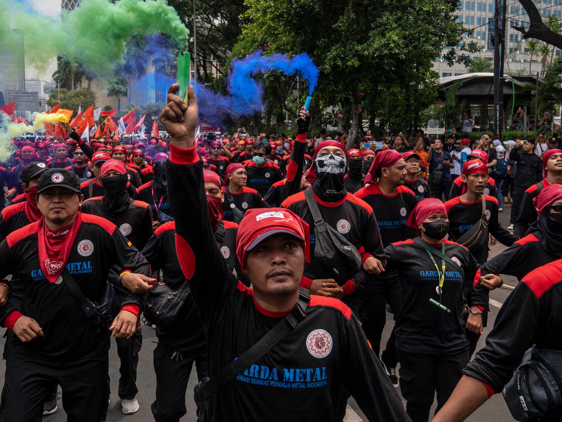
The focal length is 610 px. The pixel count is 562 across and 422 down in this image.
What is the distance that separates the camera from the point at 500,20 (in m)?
20.4

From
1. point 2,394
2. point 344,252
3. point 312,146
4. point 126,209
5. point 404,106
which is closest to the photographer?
point 2,394

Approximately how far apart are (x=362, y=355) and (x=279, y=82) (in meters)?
14.5

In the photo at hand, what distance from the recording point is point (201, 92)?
84.7 feet

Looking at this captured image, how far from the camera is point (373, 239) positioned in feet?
16.6

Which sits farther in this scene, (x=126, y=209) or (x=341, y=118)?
(x=341, y=118)

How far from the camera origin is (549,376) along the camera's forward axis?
2.44 m

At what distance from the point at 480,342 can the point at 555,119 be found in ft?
92.3

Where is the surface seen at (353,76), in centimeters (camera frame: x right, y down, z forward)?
(204, -382, 1721)

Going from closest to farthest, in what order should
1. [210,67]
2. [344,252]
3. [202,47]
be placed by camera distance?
[344,252] < [202,47] < [210,67]

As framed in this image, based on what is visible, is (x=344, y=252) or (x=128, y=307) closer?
(x=128, y=307)

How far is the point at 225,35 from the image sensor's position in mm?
37556

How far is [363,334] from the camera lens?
2.51 meters

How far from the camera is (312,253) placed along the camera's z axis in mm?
5121

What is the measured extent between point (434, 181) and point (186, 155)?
44.1 feet

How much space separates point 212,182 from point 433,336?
2.38 metres

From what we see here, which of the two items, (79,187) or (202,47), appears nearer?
(79,187)

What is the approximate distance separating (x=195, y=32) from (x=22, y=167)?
2750 centimetres

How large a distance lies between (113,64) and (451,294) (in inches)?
628

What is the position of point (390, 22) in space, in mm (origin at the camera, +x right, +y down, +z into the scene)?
(3049, -5222, 16896)

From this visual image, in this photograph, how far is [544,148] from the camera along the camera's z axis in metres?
17.1

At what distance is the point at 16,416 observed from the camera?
3.69 metres

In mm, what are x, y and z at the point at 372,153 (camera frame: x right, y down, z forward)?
(1814, -1135, 12053)
